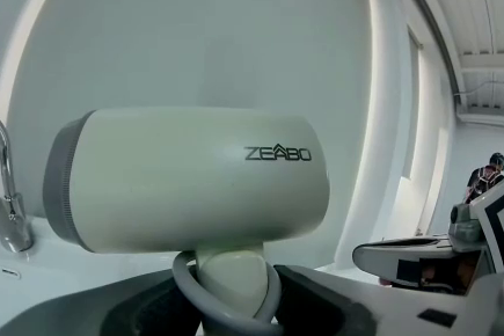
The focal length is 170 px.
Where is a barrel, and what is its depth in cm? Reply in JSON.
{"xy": [189, 175], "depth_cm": 6.6}
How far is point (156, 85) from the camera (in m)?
0.406
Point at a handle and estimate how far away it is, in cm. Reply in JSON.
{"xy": [238, 292], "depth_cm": 7.4}
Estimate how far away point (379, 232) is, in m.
0.822
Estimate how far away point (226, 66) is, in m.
0.463
